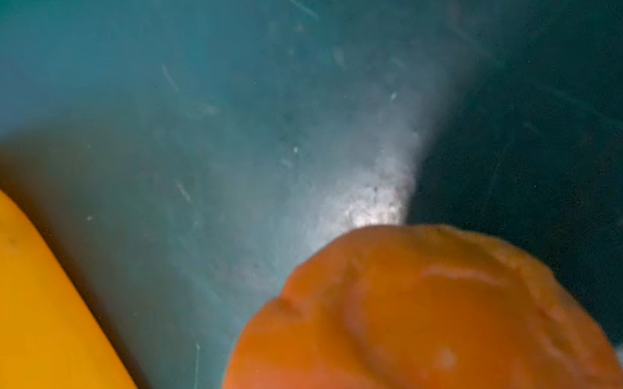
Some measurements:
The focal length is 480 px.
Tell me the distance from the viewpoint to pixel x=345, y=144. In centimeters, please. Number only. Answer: 11.2
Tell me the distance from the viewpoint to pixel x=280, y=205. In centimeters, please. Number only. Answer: 13.1
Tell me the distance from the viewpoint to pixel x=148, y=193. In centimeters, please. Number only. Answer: 16.0
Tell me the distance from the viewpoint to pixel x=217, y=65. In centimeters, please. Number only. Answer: 12.6
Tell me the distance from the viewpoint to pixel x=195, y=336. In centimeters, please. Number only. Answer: 17.8
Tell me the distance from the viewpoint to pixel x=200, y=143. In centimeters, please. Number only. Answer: 13.9
